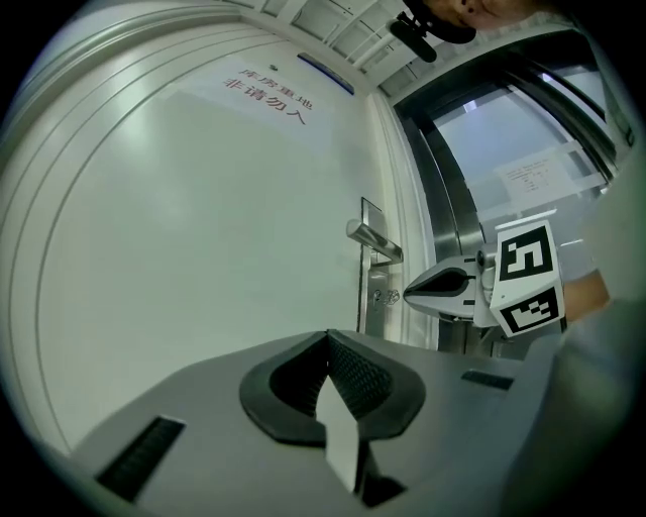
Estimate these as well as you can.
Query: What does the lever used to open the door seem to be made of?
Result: It seems to be made of metal.
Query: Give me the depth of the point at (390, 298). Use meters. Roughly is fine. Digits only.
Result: 0.28
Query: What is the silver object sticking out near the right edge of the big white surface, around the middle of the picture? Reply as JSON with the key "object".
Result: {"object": "door handle"}
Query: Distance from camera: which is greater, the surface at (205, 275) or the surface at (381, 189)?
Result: surface at (381, 189)
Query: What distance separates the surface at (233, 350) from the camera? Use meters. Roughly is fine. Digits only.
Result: 0.13
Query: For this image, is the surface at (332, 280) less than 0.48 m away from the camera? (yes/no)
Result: Yes
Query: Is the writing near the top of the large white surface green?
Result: No, it's red.
